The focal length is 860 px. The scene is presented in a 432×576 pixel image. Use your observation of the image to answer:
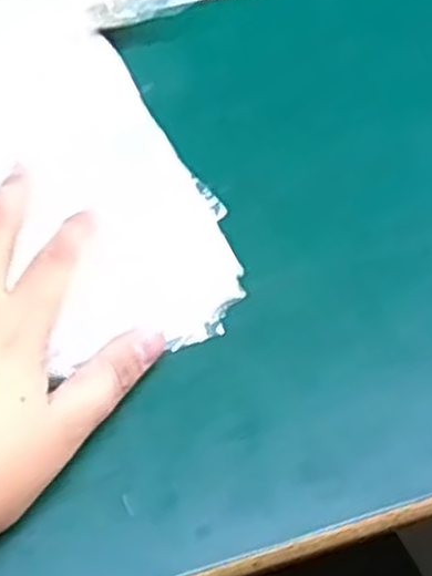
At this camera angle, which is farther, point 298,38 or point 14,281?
point 298,38

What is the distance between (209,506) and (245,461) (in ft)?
0.081

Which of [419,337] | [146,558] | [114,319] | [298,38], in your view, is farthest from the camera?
[298,38]

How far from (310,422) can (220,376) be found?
0.132ft

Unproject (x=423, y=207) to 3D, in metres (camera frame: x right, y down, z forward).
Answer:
(0.095, -0.036, 0.417)

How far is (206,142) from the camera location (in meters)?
0.423

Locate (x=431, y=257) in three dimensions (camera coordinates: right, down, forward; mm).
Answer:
(95, -13, 400)

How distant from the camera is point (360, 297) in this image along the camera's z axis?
384mm

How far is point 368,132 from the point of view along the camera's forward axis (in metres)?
0.441

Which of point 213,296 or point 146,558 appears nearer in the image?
point 146,558

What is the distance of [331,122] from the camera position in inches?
17.48

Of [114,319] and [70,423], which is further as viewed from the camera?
[114,319]

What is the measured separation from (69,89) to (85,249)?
107mm

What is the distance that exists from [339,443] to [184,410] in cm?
6.2

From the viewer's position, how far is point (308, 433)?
13.56 inches

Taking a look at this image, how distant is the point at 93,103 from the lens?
0.408 m

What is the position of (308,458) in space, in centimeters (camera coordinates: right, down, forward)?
(3.6, 6.7, 33.8)

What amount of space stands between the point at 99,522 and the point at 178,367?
0.073m

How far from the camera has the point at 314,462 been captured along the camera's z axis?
1.105 ft

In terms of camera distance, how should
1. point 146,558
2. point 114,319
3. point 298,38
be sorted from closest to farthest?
1. point 146,558
2. point 114,319
3. point 298,38

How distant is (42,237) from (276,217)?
115mm

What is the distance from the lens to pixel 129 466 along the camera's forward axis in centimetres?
32.2

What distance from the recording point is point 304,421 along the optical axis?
1.140 ft
